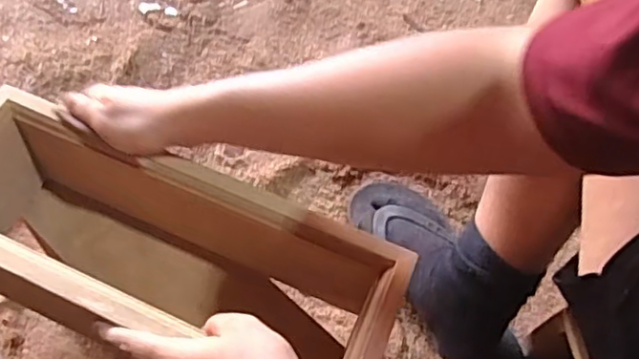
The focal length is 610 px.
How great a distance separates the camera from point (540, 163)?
385 millimetres

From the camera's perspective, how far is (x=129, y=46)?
2.945ft

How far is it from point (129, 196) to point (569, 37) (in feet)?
1.286

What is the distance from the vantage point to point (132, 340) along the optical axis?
0.424m

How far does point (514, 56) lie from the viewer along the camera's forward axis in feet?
1.206

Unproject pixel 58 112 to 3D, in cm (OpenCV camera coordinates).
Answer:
(-22.8, -5.9, 51.3)

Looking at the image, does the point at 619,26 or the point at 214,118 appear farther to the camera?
the point at 214,118

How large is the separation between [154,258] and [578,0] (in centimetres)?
44.1

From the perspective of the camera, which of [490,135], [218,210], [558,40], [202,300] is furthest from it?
[202,300]

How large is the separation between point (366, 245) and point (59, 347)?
41.0 centimetres

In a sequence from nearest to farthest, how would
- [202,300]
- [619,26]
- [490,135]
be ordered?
[619,26], [490,135], [202,300]

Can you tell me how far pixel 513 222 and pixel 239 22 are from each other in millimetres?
551

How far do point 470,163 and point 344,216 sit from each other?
415 millimetres

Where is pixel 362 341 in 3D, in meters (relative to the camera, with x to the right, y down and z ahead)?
(0.030, 0.118, 0.451)

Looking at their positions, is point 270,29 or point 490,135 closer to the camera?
point 490,135

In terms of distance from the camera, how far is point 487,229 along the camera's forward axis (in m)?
0.613

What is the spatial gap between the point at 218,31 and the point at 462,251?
524mm

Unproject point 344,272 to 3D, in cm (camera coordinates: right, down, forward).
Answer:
(1.9, 7.7, 50.9)

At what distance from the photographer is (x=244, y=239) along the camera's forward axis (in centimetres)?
53.5

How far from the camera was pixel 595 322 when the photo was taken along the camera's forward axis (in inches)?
19.61

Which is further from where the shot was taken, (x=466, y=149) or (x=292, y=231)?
(x=292, y=231)

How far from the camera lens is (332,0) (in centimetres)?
98.7

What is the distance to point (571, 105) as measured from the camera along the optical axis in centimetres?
32.2
